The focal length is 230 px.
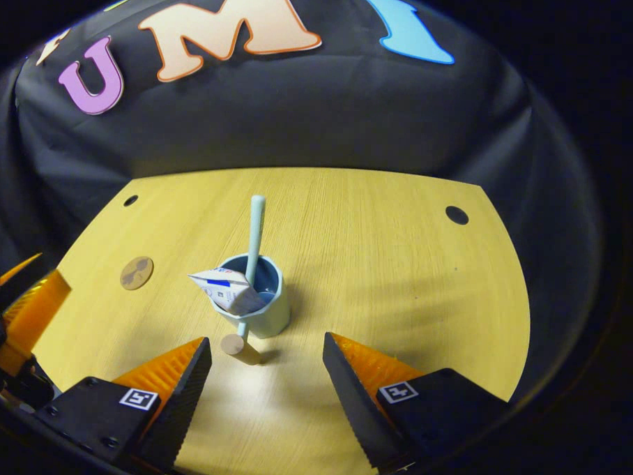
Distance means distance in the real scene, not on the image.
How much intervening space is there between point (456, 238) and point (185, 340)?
1.605 feet

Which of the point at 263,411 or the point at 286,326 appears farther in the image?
the point at 286,326

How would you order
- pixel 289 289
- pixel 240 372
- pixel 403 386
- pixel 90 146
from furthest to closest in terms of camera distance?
pixel 90 146, pixel 289 289, pixel 240 372, pixel 403 386

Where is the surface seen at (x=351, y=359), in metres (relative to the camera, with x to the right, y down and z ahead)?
(0.024, 0.078, 0.110)

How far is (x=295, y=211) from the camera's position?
0.431 m

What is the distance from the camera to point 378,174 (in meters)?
0.517

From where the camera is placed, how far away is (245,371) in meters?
0.218

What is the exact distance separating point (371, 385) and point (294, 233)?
32.5 cm

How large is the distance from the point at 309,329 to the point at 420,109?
1.690 ft

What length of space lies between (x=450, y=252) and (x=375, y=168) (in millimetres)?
294

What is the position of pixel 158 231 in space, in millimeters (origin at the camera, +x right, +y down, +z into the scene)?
(-348, -17, 408)

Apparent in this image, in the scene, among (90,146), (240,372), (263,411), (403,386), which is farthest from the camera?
(90,146)

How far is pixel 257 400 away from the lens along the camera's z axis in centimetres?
19.0

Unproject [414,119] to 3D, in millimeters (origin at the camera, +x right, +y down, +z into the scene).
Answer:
(233, -287, 394)

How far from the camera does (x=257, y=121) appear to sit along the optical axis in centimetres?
42.9

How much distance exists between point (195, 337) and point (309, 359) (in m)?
0.161

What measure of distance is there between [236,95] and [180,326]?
0.517 meters

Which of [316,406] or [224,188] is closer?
[316,406]

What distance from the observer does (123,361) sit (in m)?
0.194

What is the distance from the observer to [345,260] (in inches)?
13.48

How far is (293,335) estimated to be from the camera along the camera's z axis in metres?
0.258

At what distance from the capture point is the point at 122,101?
0.988 feet

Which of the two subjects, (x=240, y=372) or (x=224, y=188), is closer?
(x=240, y=372)
